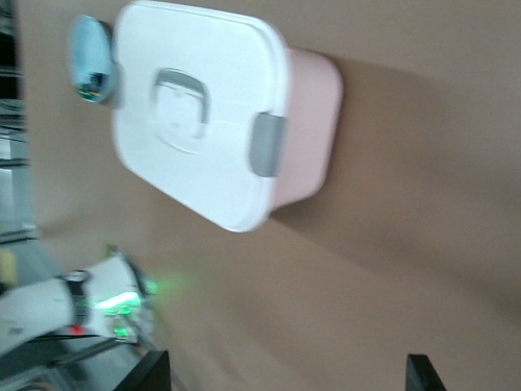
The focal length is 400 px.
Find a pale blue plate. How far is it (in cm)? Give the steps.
Location: (89, 56)
Endpoints: (84, 14), (99, 102)
Apparent size = √((99 − 84)² + (102 − 14)²) = 89 px
Real size ≈ 20.1 cm
Distance from the camera = focal length × real size ÷ apparent size = 400 × 20.1 ÷ 89 = 90.3 cm
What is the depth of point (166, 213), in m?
0.849
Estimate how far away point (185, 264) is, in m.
0.836
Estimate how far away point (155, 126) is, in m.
0.539
